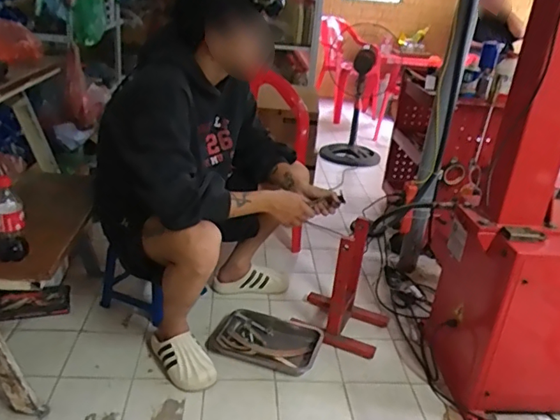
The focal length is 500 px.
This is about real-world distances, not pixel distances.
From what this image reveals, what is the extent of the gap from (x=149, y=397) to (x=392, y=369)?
690 mm

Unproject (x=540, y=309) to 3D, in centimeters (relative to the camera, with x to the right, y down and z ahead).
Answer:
(80.3, 30.8, 155.7)

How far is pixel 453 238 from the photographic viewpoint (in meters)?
1.449

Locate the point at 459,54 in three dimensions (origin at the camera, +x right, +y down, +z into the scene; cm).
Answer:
(55.6, -48.2, 156.4)

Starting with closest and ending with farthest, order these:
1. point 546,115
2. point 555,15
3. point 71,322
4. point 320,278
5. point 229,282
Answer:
point 555,15
point 546,115
point 71,322
point 229,282
point 320,278

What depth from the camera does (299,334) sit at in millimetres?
1570

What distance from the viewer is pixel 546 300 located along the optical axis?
155.1 cm

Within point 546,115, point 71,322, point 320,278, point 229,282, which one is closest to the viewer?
point 546,115

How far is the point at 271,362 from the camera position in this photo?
1457 mm

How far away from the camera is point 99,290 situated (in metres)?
1.634

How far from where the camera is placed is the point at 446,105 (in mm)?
1642

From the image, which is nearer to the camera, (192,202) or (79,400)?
(192,202)

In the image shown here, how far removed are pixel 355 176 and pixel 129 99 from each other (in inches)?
67.33

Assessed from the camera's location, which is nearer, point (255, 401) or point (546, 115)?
point (546, 115)

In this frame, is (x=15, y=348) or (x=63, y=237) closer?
(x=63, y=237)

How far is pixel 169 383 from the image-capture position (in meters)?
1.332

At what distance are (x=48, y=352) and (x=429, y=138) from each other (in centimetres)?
134.6

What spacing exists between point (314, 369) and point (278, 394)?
13.9 cm

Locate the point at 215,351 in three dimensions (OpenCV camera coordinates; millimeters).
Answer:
(-186, 408, 1455)

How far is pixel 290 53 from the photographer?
2.572 m

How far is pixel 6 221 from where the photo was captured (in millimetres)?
1052

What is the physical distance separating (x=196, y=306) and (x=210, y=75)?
29.06 inches

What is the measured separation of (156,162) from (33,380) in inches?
25.12
